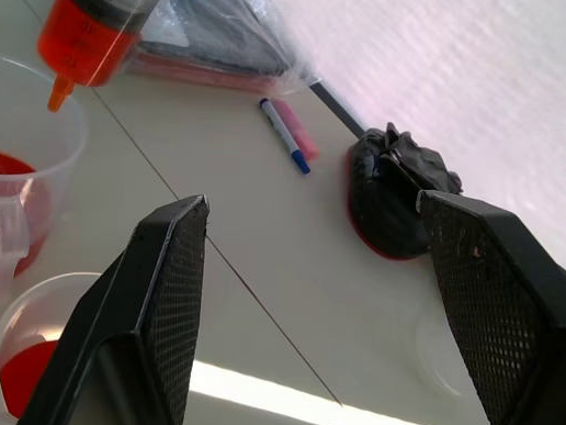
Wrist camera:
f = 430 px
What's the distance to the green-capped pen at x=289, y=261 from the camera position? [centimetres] I'd need a view that shows the green-capped pen, and this one doesn't.
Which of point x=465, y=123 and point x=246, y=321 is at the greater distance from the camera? Point x=465, y=123, I'd say.
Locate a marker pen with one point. x=284, y=134
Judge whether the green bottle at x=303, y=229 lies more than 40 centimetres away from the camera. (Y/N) This image doesn't seem to have a green bottle in it.
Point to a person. This image doesn't seem to have a person in it.
